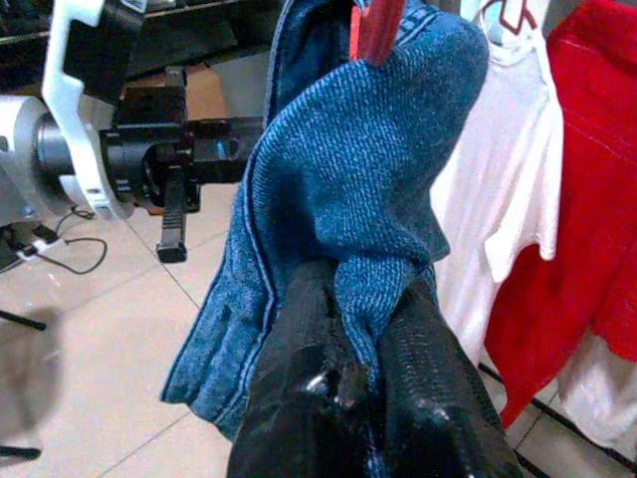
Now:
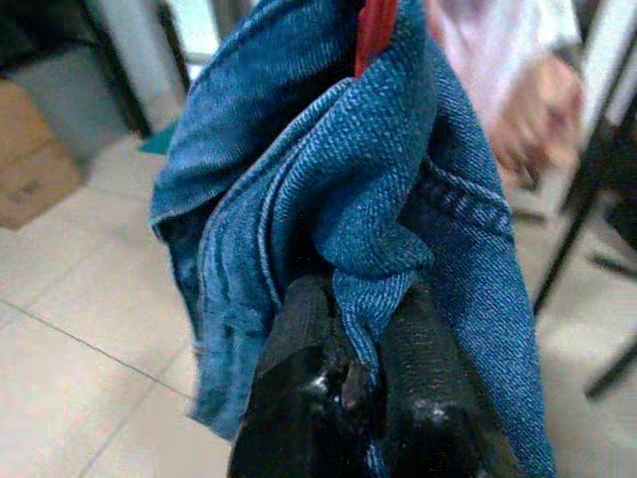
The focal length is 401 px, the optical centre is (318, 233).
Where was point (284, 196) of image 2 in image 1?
moved
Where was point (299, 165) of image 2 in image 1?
moved
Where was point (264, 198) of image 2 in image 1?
moved
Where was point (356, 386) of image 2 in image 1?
on the gripper
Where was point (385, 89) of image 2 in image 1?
moved
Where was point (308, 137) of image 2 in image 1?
moved
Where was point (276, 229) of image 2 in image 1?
moved
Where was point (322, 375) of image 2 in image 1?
on the gripper
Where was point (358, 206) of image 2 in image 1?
moved
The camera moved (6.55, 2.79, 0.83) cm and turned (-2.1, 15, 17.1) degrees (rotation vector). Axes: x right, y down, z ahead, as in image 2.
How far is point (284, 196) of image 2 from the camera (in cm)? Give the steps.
Match in image 1: it moved, so can't triangulate
Depth by eye ≈ 7.7 cm
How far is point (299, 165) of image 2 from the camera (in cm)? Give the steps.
Match in image 1: it moved, so can't triangulate
Depth by eye ≈ 7.3 cm
